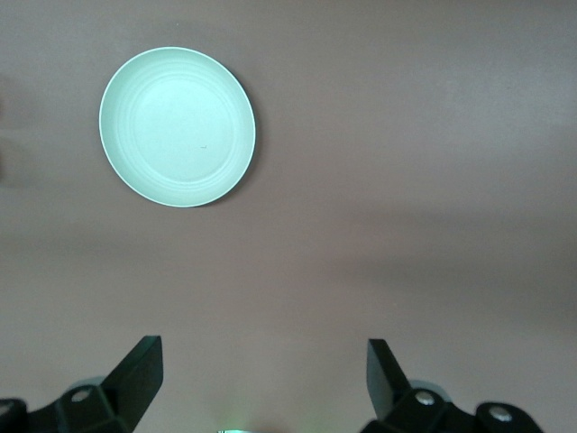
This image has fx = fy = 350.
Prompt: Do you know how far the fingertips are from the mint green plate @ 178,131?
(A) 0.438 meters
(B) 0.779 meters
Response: (A)

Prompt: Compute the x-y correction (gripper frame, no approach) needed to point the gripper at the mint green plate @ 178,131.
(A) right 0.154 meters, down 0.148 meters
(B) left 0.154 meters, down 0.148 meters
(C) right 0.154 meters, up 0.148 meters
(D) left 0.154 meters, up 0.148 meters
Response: (D)

